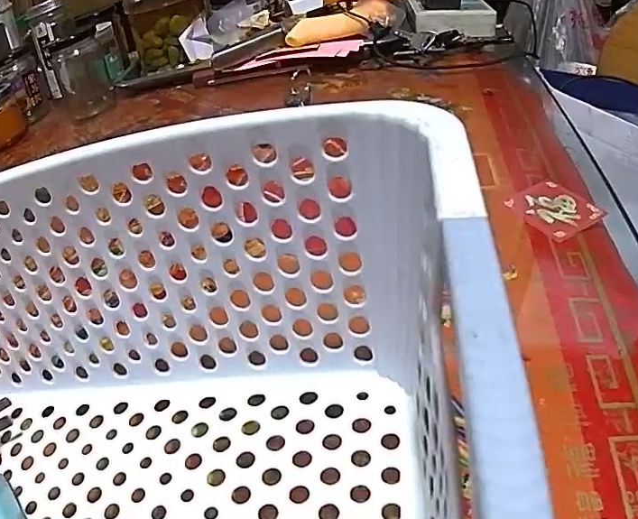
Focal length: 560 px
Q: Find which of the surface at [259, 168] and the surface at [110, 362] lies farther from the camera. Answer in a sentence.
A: The surface at [110, 362] is further away.
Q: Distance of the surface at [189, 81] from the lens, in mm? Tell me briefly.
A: Approximately 627mm.
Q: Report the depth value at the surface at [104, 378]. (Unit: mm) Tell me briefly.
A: About 250mm.
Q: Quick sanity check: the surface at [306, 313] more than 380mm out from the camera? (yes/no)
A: No
